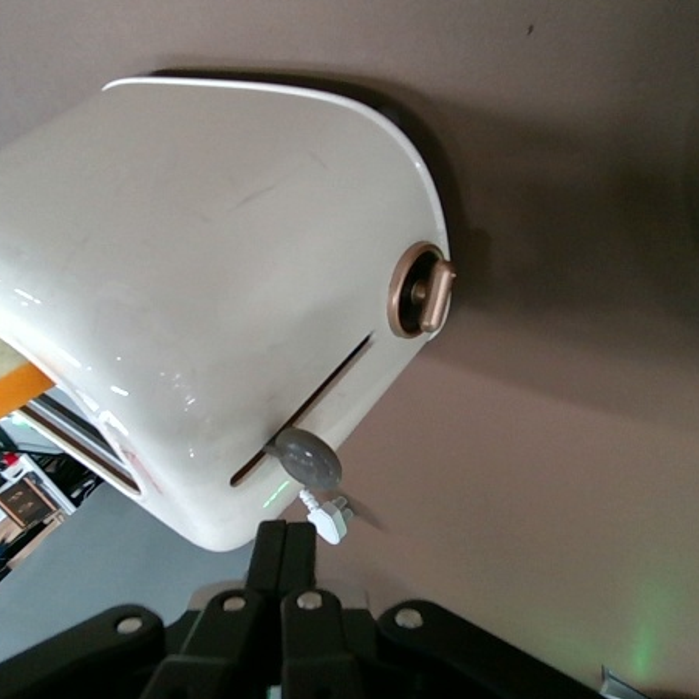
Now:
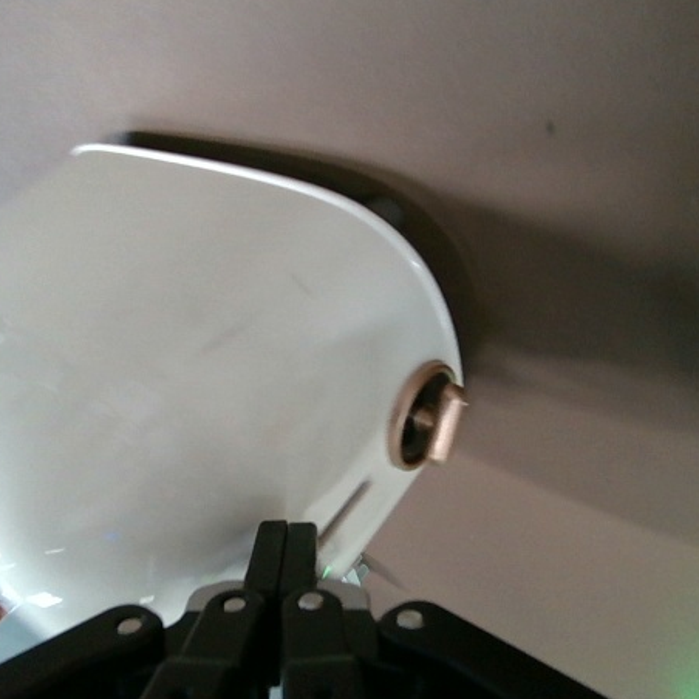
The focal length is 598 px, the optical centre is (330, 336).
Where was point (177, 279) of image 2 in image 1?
[214, 157]
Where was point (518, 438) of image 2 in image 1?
[497, 337]
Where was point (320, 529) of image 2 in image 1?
[334, 367]
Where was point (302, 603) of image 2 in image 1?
on the gripper
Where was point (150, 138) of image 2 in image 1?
[177, 71]
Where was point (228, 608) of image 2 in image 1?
on the gripper
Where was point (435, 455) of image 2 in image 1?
[429, 322]
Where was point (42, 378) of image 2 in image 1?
[104, 224]
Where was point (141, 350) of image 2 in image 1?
[188, 205]
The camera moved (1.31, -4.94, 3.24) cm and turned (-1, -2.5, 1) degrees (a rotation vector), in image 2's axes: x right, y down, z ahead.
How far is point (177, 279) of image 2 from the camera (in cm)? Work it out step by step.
Match in image 1: (214, 157)
Lens distortion: small
Corrected for the turn = (214, 157) rotated by (1, 2.5, -1) degrees = (237, 149)
Disparity in y = 149 − 279 = -130 px
Pixels from centre = 149 − 336 = -187 px
Depth = (focal length × move down − pixels from centre × move ahead) ÷ disparity = (598 × (-4.94) − (-187) × 3.24) ÷ (-130) = (-2954.12 − (-605.88)) ÷ (-130) = -2348.24 ÷ (-130) = 18.1 cm
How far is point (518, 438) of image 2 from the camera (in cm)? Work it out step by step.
Match in image 1: (497, 337)
Lens distortion: small
Corrected for the turn = (497, 337) rotated by (1, 2.5, -1) degrees = (525, 323)
Disparity in y = 323 − 438 = -115 px
Pixels from centre = 323 − 336 = -13 px
Depth = (focal length × move down − pixels from centre × move ahead) ÷ disparity = (598 × (-4.94) − (-13) × 3.24) ÷ (-115) = (-2954.12 − (-42.12)) ÷ (-115) = -2912 ÷ (-115) = 25.3 cm
